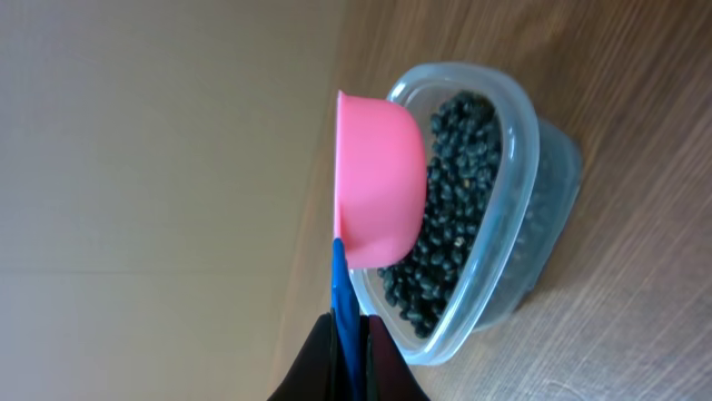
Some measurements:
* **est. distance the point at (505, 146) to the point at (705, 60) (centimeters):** 9
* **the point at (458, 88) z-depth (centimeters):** 18
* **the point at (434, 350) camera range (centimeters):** 18
